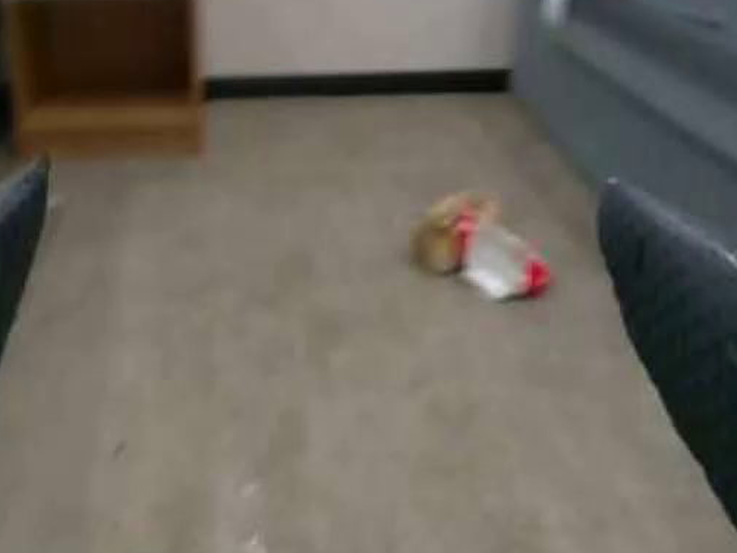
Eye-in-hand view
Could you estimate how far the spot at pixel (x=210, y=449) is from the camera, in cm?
I'd say 87.0 cm.
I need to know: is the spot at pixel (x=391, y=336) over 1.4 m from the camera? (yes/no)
No
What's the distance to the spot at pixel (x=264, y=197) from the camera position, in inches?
Close to 55.5 in.
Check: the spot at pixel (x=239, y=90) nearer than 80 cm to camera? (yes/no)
No
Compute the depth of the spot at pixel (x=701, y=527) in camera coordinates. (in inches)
Its depth is about 34.0 in.
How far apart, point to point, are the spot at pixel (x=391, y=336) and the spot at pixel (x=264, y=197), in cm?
Approximately 44.2 cm.
